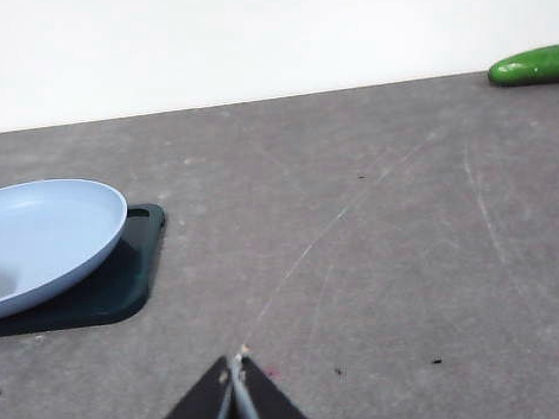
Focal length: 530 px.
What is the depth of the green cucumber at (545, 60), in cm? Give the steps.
Real span ~ 4.1 cm
Edge pixels: (544, 46), (547, 83)
Apparent span = sqrt((547 - 544)**2 + (83 - 46)**2) = 37 px
Distance = focal length * real span / apparent span = 530 * 4.1 / 37 = 58.7 cm
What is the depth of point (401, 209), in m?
0.437
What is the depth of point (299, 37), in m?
0.699
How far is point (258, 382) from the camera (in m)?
0.112
